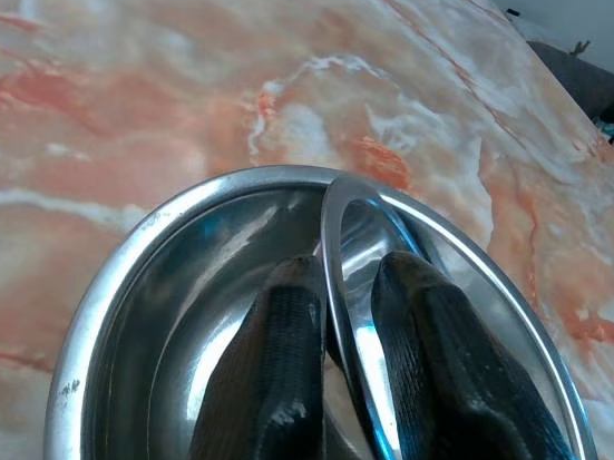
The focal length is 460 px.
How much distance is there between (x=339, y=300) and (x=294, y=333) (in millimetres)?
29

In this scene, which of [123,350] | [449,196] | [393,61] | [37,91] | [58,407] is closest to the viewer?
[58,407]

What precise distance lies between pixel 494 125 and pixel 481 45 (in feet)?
0.534

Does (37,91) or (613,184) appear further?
(613,184)

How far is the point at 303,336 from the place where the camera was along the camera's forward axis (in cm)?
6.7

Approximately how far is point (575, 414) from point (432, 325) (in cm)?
14.0

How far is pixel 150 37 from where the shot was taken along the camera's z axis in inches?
10.24

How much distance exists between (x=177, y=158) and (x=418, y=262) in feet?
0.504

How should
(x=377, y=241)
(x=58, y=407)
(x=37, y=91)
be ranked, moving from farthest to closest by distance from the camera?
(x=37, y=91) → (x=377, y=241) → (x=58, y=407)

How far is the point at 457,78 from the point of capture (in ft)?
1.340

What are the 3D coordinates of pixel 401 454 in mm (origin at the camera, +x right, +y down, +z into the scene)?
(16, 39, 77)

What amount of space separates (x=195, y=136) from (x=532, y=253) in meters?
0.223

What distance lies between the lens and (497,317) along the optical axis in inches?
7.48

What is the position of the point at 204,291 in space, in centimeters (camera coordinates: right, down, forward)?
(-3.6, 2.1, 15.8)

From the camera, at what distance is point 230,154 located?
0.230 metres

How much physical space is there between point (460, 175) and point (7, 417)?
0.280 meters

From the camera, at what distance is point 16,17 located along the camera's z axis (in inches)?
8.94

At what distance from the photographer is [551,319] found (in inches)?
10.36

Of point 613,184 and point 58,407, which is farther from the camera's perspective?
point 613,184

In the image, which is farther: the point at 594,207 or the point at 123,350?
the point at 594,207

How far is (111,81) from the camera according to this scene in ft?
0.745

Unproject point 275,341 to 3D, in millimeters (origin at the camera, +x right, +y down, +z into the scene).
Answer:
(-5, 16, 66)

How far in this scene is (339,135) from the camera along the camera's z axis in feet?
0.907
